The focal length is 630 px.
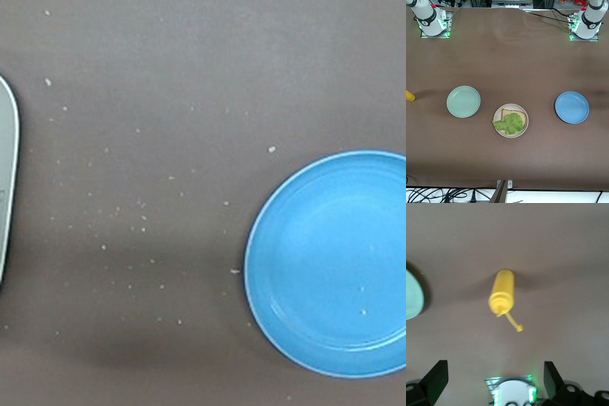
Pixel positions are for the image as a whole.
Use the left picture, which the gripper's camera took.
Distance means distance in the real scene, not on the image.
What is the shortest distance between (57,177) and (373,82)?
0.915ft

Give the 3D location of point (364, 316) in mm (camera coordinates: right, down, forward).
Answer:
(144, 102, 551)

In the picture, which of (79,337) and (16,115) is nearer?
(16,115)

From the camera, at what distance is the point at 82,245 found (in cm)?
55.0

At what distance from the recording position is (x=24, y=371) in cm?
56.4

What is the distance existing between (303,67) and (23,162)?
0.821ft

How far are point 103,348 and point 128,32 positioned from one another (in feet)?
0.904

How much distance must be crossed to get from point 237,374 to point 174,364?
5.9 centimetres

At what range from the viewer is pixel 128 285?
0.555 m

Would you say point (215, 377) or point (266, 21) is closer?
point (266, 21)

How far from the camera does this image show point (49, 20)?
20.82 inches

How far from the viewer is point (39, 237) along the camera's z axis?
1.803 ft

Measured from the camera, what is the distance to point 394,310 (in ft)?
1.803

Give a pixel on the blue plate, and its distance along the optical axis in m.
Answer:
[363,264], 0.547 m

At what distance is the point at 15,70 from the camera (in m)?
0.533

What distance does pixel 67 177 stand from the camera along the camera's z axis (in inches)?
21.40

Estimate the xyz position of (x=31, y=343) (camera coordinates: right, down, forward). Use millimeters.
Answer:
(-158, 130, 561)

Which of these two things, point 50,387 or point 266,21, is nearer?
point 266,21
